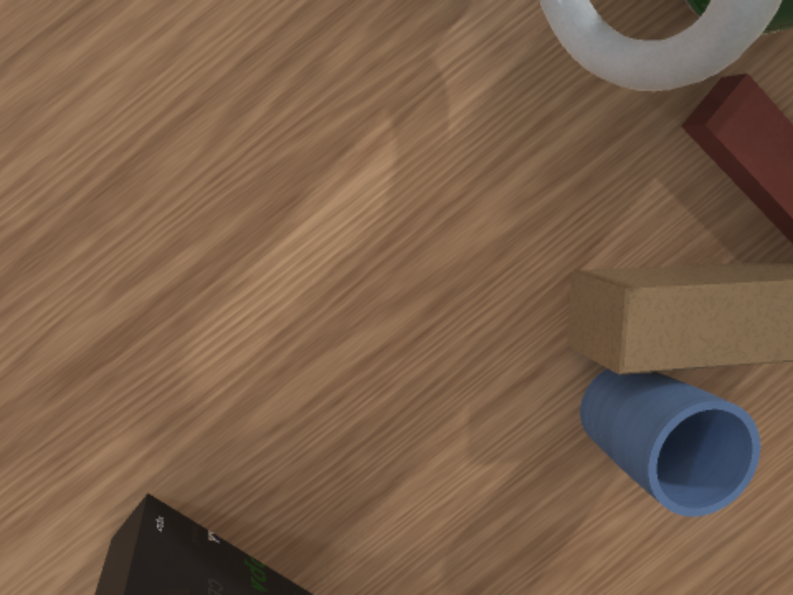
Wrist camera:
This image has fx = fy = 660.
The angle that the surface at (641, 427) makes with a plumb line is 2 deg.
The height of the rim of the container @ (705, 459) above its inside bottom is 34 mm.
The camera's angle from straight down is 19 deg.
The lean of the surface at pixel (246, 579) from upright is 0 deg.
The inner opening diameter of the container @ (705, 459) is 28 mm.
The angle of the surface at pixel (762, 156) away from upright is 90 deg.
